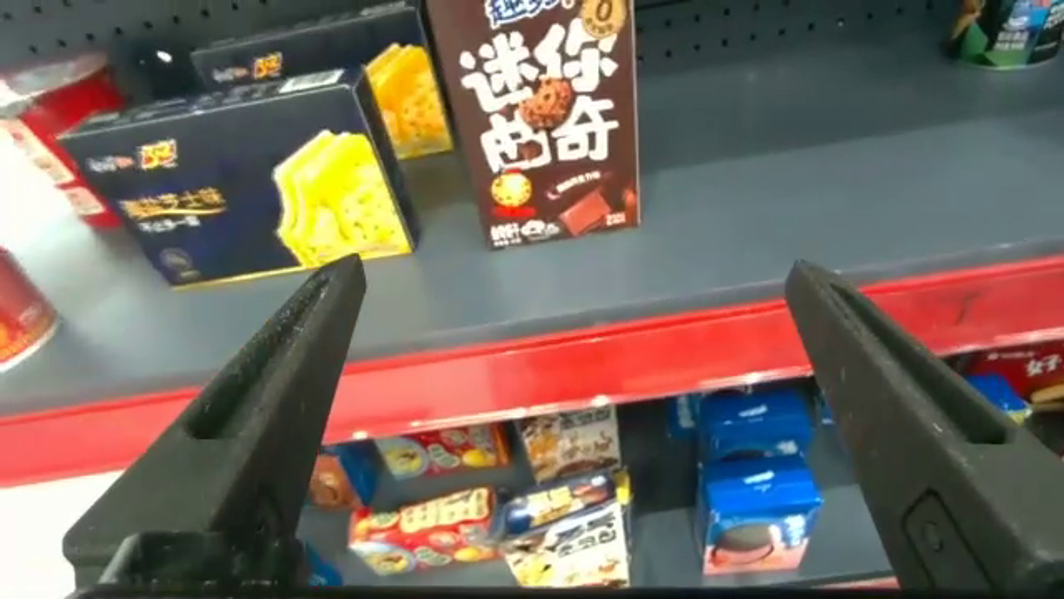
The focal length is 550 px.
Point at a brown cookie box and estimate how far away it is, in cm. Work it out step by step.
Location: (541, 115)
Edge pixels: (455, 124), (636, 118)
Size in the image = √((636 − 455)² + (124 − 118)²) = 181 px
Actual size ≈ 8.8 cm
Depth = focal length × actual size ÷ size in the image = 550 × 8.8 ÷ 181 = 26.7 cm
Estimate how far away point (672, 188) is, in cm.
34.0
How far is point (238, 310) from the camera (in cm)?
31.1
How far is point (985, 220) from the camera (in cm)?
28.3
